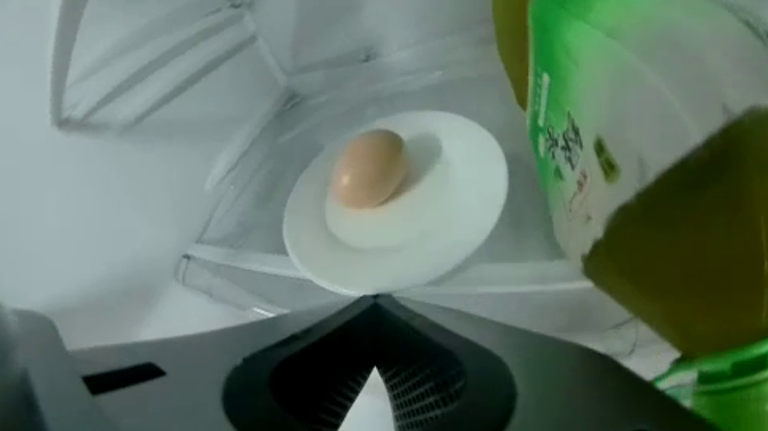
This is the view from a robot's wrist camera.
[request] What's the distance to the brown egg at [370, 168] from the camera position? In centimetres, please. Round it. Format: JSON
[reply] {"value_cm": 14}
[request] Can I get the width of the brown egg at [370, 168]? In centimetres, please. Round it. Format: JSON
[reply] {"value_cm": 4}
